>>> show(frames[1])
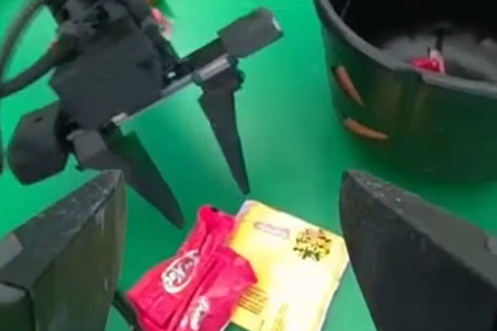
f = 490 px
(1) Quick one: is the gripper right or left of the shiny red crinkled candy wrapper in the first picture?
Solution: right
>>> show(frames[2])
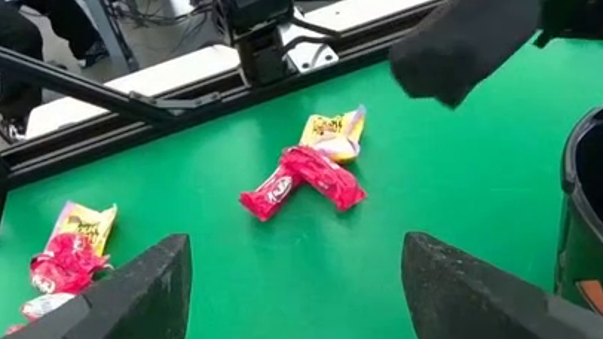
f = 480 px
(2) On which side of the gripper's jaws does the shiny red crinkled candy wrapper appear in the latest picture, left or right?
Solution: left
